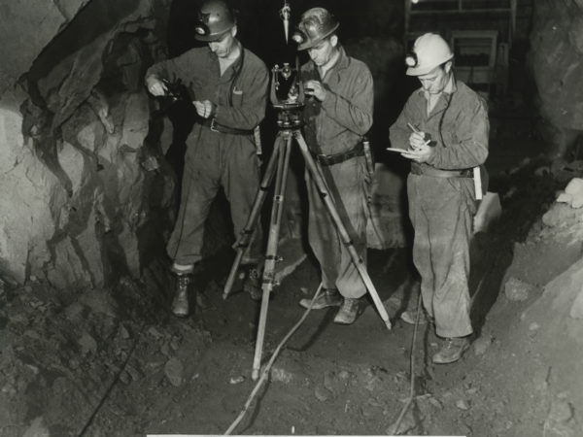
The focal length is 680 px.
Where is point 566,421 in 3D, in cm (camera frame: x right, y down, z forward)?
(149, 110, 369)

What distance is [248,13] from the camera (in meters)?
7.21

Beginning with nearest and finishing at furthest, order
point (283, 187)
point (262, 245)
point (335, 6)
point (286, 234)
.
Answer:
1. point (283, 187)
2. point (262, 245)
3. point (286, 234)
4. point (335, 6)

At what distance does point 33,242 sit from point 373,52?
18.1ft

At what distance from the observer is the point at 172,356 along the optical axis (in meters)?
4.79

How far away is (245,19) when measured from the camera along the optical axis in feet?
23.4

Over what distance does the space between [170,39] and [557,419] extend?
4525 mm

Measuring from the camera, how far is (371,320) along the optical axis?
17.9 ft

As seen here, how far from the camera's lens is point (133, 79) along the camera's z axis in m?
5.14

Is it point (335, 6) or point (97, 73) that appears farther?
point (335, 6)

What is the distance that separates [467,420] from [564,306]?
3.06 feet

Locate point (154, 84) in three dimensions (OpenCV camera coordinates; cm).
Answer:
(-98, -95, 484)

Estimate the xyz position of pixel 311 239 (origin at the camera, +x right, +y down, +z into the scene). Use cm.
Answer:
(16, 17, 544)

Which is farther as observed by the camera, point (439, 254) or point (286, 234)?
point (286, 234)

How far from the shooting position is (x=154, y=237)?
564cm

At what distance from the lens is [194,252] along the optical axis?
17.4ft

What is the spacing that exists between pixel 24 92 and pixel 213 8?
1.42m

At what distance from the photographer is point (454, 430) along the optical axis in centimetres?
405

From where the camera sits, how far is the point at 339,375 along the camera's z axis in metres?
4.59

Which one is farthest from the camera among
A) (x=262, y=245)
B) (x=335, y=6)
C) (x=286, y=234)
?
(x=335, y=6)

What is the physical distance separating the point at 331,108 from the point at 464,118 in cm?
92

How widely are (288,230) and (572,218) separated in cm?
281

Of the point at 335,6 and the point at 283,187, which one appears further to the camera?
the point at 335,6
